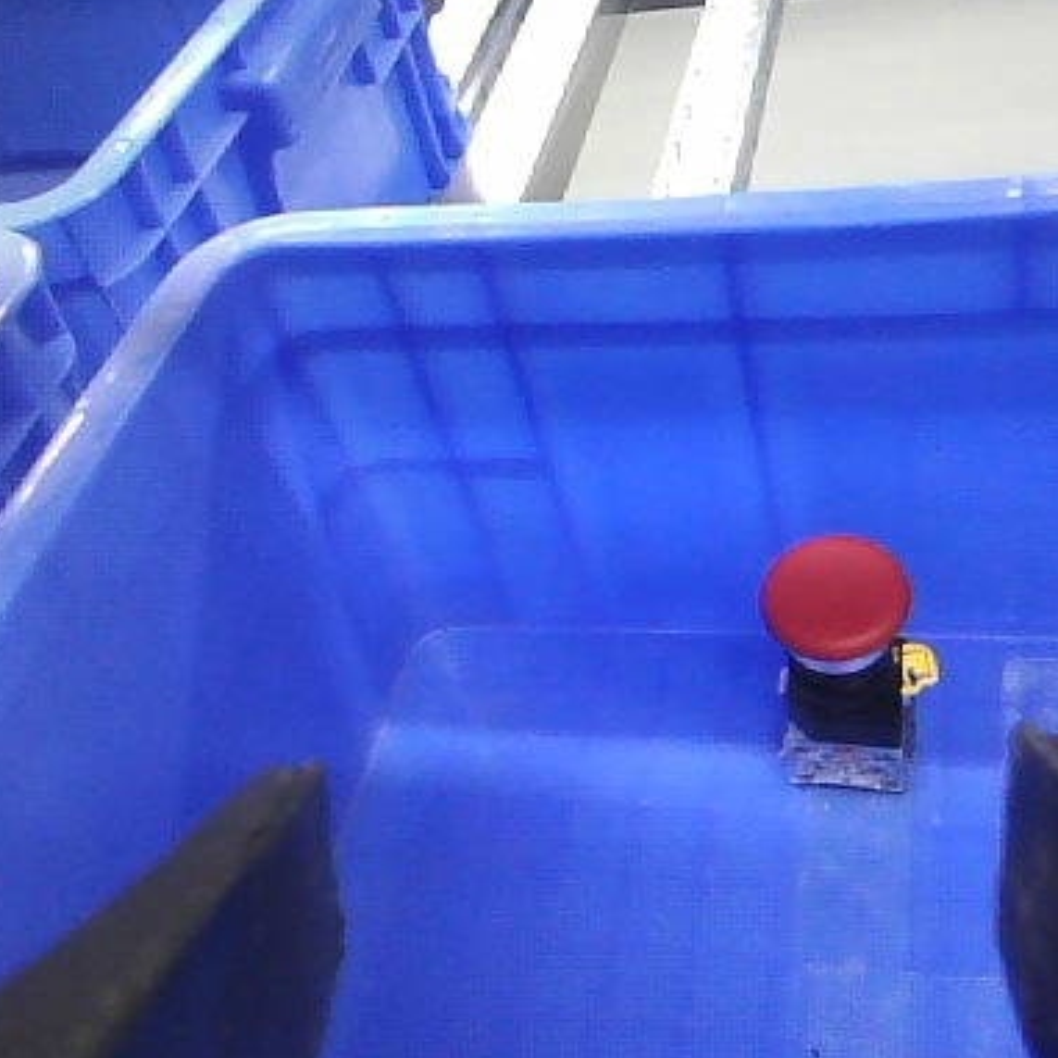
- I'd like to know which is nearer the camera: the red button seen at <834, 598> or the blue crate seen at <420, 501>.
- The red button
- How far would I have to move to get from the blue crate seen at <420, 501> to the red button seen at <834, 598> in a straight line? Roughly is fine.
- Approx. 14 cm
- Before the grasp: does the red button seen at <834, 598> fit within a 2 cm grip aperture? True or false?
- False
